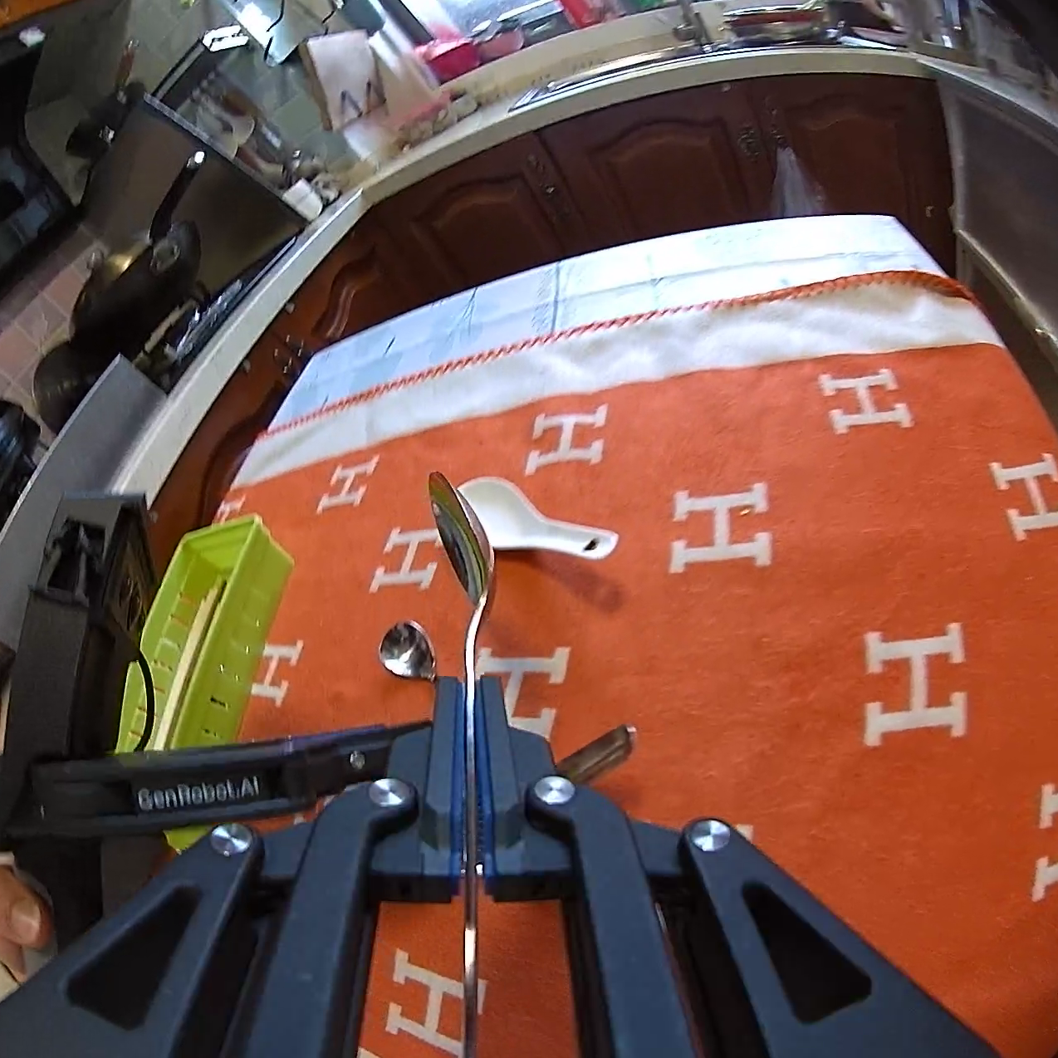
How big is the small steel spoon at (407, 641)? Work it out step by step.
Actual span ≈ 3.0 cm
Edge pixels: (407, 620), (407, 678)
Span in the image = 678 - 620 = 58 px
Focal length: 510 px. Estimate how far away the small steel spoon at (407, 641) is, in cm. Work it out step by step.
Distance = focal length * actual span / span in the image = 510 * 3.0 / 58 = 26.4 cm
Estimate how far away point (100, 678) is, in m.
0.13
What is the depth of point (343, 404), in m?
0.46
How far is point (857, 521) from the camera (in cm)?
17.3
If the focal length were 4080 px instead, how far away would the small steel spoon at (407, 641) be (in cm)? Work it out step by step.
Distance = focal length * actual span / span in the image = 4080 * 3.0 / 58 = 211.0 cm
